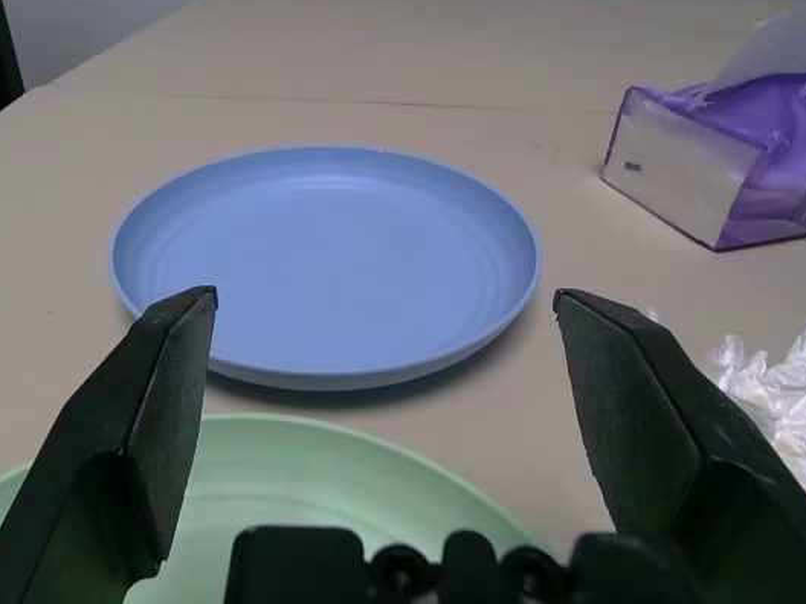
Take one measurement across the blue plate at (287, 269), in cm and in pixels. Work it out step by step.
Physical size ≈ 17.5 cm
Opposite edges: (112, 269), (539, 269)
Apparent size = 539 - 112 = 427 px
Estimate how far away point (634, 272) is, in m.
0.284
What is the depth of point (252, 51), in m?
0.657
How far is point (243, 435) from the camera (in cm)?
18.7
